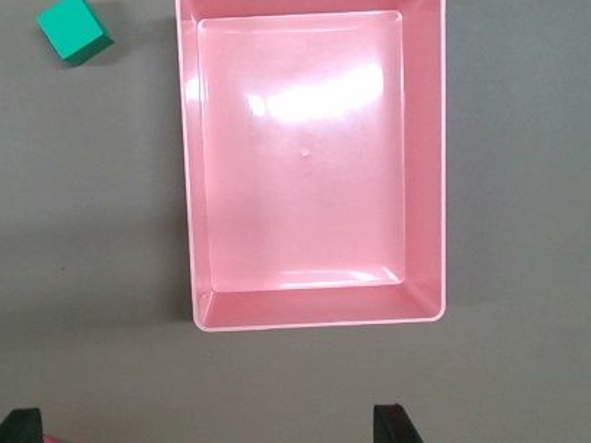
For this image, determine the depth of the surface at x=336, y=182.
(A) 62.1 centimetres
(B) 107.6 centimetres
(C) 35.9 centimetres
(D) 186.3 centimetres
(A) 62.1 centimetres
What's the camera's distance to the surface at x=12, y=398?
(A) 39.6 centimetres
(B) 63.1 centimetres
(B) 63.1 centimetres
What's the 3D distance the surface at x=279, y=423 to the surface at x=336, y=118?
(A) 35.7 centimetres
(B) 61.7 centimetres
(A) 35.7 centimetres
Distance, the surface at x=145, y=188 to the surface at x=336, y=182?
(A) 20.9 centimetres
(B) 43.2 centimetres
(A) 20.9 centimetres
Looking at this photo, what's the depth of the surface at x=552, y=328?
(A) 38.7 centimetres
(B) 67.0 centimetres
(B) 67.0 centimetres
How far away from the viewer does the surface at x=336, y=118 sit?
(A) 33.1 centimetres
(B) 61.1 centimetres
(B) 61.1 centimetres
